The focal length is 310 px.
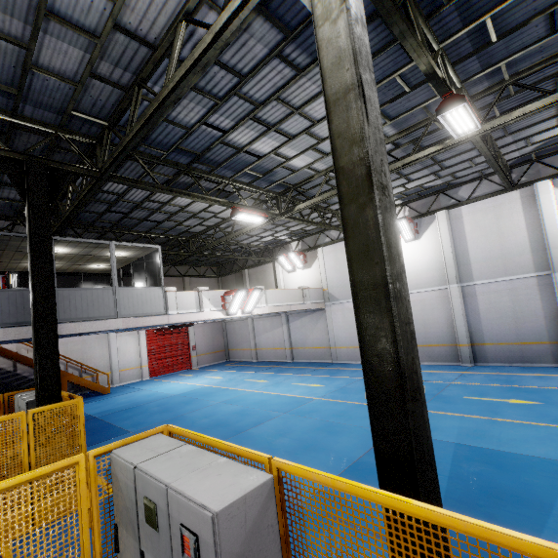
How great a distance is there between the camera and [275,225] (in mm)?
19599

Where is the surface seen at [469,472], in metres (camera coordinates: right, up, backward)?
(3.80, -3.88, -6.23)

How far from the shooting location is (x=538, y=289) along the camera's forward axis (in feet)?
46.8

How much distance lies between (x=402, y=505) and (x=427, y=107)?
10771mm

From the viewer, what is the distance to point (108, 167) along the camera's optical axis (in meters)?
8.28

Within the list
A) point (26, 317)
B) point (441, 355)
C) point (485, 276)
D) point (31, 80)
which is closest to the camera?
point (31, 80)

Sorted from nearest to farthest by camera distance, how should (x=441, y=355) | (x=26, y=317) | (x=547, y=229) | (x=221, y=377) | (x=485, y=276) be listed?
1. (x=26, y=317)
2. (x=547, y=229)
3. (x=485, y=276)
4. (x=441, y=355)
5. (x=221, y=377)

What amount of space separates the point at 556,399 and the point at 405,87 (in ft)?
33.8

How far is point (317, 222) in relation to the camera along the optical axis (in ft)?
54.2

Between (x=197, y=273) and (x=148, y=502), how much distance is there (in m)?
26.6

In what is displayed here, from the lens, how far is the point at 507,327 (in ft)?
49.0

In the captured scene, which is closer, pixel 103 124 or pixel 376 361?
pixel 376 361

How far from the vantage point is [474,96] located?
9.38 meters

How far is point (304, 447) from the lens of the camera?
820cm

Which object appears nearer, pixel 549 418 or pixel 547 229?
pixel 549 418

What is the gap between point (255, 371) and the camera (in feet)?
70.5

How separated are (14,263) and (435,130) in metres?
17.3

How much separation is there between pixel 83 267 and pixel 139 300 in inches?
207

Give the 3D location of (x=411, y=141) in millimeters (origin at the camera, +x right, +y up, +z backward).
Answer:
(4667, 4840, -11492)

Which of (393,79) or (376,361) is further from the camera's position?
(393,79)

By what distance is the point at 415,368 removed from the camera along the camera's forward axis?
119 inches

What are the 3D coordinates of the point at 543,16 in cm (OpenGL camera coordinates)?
(560, 556, -710)

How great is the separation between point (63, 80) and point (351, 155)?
7079mm
